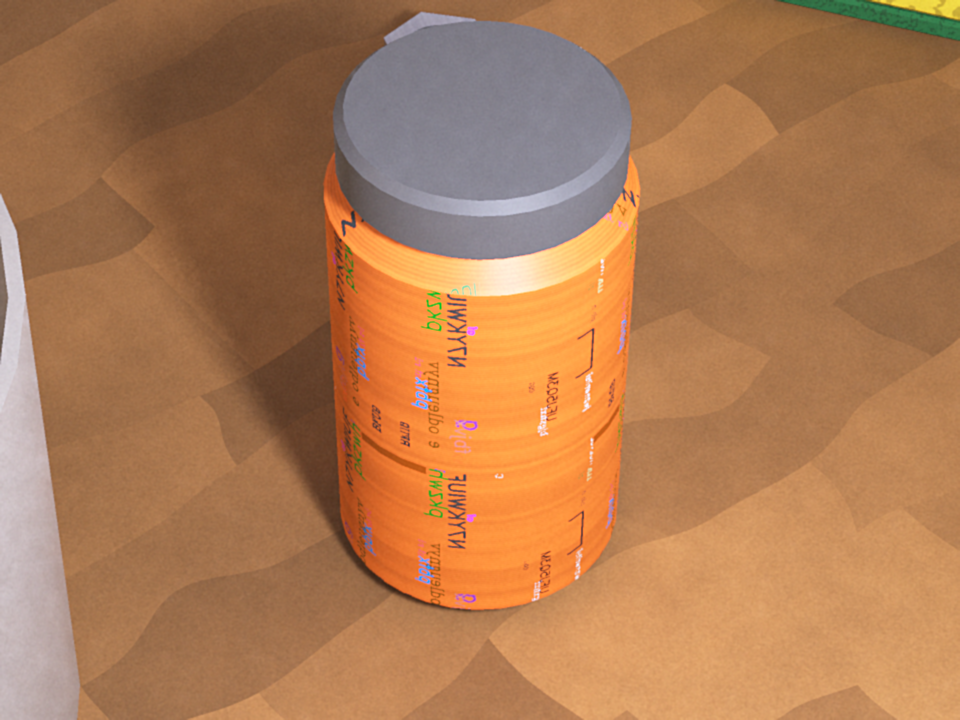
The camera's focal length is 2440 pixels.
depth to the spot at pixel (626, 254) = 48 cm
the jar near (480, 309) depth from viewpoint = 46 cm
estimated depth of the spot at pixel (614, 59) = 67 cm
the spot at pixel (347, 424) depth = 51 cm
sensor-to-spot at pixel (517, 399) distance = 48 cm
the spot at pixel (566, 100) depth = 47 cm
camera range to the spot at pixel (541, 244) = 45 cm
